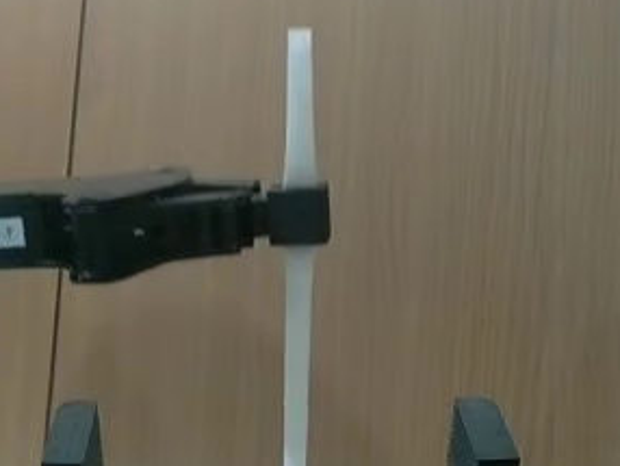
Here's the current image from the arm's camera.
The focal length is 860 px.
At what distance from the camera does the spot at pixel x=478, y=295 appear?
Answer: 54.4 cm
Say the depth of the spot at pixel x=326, y=282.
Answer: 60.7 cm
Quick one: depth of the spot at pixel x=614, y=410?
Answer: 49.6 cm
